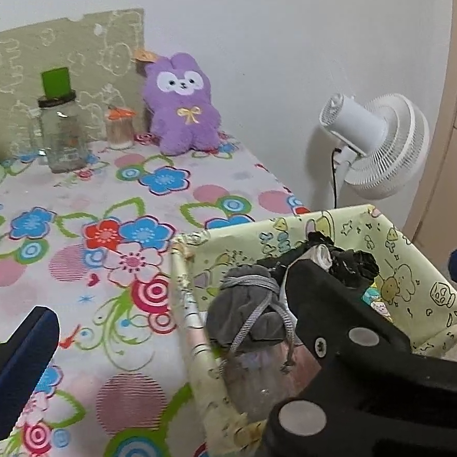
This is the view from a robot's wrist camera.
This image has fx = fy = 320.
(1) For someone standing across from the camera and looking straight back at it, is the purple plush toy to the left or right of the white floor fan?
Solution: right
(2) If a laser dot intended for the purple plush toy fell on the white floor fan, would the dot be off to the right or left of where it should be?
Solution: right
